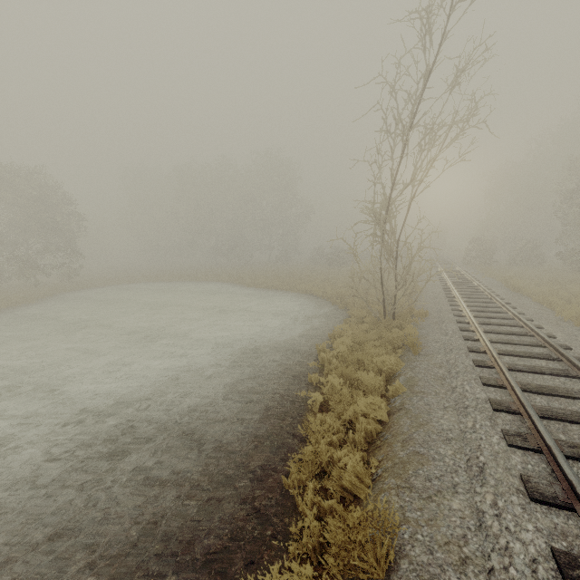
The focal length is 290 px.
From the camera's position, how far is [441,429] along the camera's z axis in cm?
502

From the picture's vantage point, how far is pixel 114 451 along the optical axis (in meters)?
5.69

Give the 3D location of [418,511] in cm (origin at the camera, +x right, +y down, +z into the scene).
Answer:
(157, 271, 354)

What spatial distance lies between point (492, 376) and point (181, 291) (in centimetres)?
2411

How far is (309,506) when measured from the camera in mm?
3973

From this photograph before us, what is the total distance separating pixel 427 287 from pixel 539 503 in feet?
56.1

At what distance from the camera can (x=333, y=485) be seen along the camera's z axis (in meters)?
4.39

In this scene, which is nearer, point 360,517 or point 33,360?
point 360,517

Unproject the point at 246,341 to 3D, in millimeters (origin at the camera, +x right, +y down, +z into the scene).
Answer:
(-1794, 2090, 11836)

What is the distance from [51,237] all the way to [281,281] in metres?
21.8

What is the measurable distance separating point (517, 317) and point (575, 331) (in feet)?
5.11

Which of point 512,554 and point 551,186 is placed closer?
point 512,554

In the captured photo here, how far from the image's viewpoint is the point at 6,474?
5238 mm

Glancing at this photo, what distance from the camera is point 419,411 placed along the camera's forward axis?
5570 mm

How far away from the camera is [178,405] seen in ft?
23.7

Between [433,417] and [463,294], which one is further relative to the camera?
[463,294]

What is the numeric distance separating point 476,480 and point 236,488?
3.49m

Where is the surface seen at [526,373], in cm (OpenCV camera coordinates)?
(536, 190, 656)

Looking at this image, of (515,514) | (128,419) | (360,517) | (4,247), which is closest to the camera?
(360,517)

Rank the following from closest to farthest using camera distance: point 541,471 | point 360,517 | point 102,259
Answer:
point 360,517
point 541,471
point 102,259

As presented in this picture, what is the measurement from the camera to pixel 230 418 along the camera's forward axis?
6.58 m
